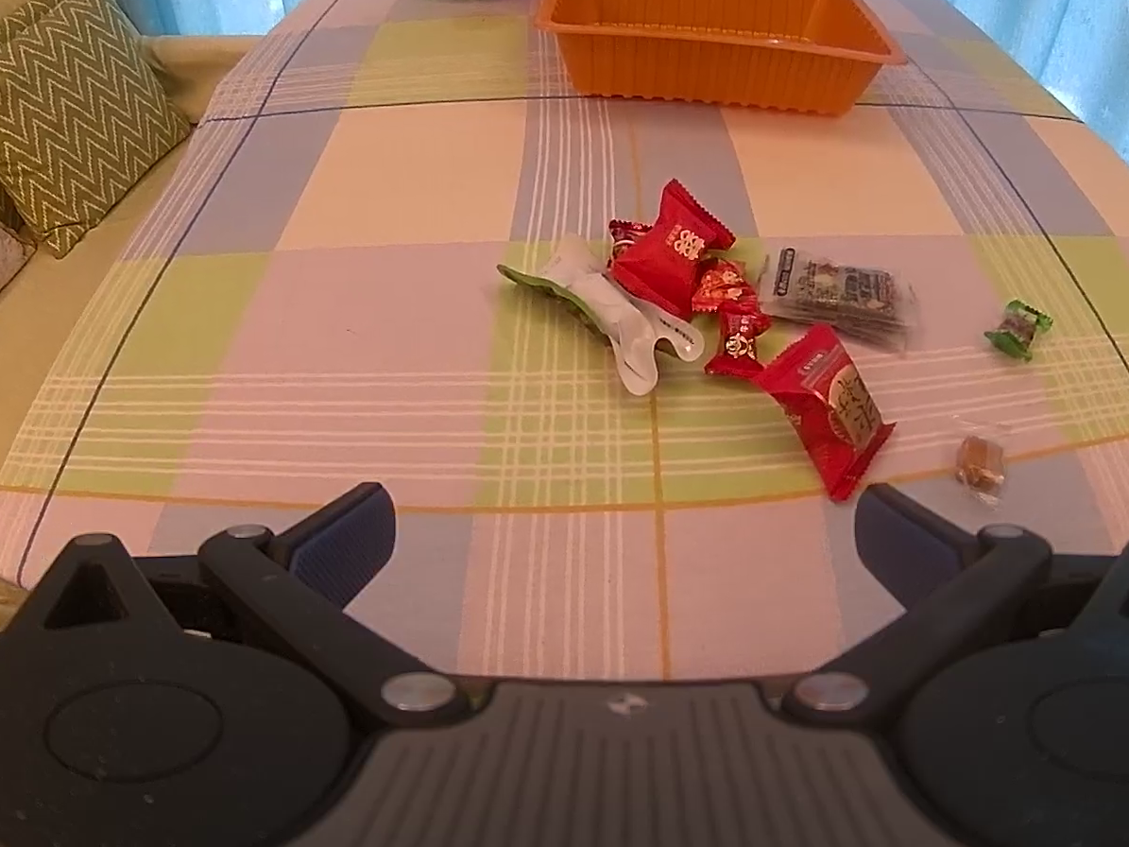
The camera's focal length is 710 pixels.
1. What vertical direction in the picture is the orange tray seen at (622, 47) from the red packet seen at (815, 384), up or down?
up
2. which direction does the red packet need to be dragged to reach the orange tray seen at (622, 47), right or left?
left
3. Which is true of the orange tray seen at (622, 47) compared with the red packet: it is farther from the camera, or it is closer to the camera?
farther
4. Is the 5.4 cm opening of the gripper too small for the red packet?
no
